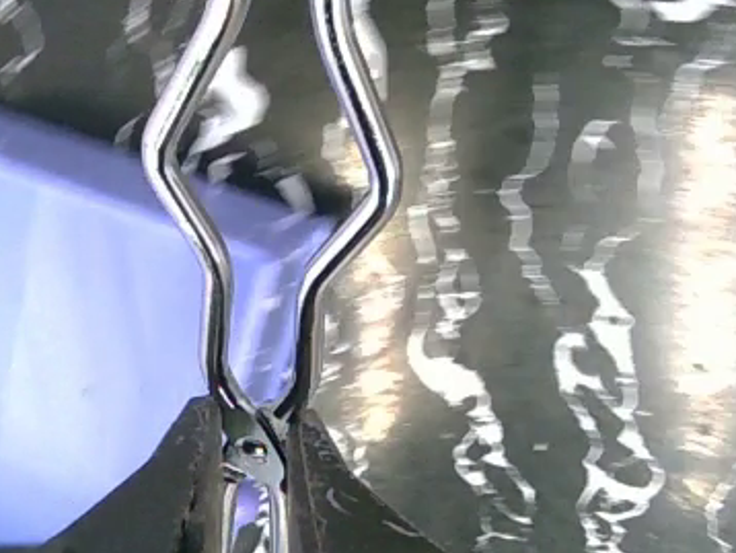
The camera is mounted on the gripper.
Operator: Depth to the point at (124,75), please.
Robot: 12.3 in
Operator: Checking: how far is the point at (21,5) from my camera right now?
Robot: 12.3 in
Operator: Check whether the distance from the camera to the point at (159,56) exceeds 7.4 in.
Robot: yes
